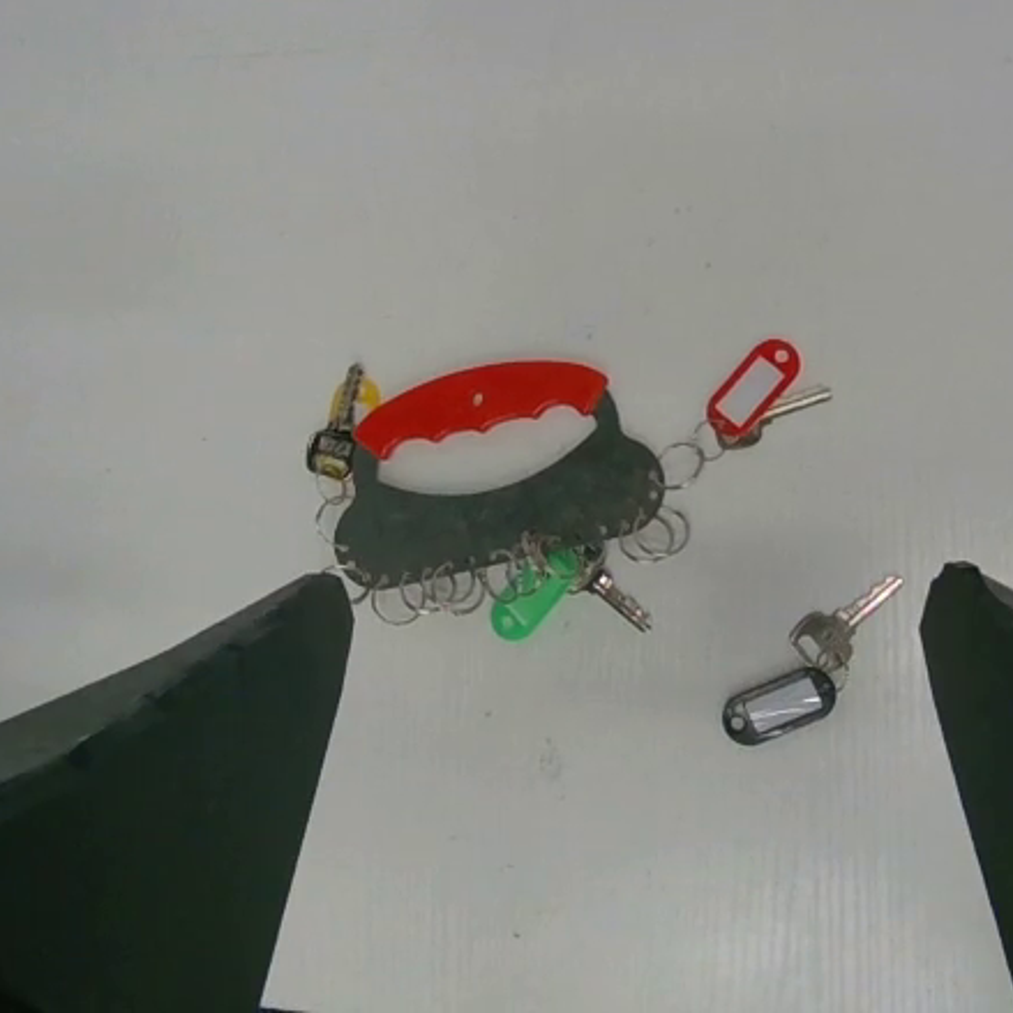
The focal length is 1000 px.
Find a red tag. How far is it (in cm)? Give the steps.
Pixel: (751, 391)
Edge pixels: (716, 430), (790, 345)
Span in the image = √((790 − 716)² + (430 − 345)²) = 113 px
Actual span ≈ 4.9 cm
Depth = focal length × actual span ÷ span in the image = 1000 × 4.9 ÷ 113 = 43.4 cm
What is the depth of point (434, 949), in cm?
42.8
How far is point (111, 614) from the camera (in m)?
0.471
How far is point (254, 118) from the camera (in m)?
0.489
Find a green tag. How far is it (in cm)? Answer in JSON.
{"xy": [520, 614], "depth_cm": 43.6}
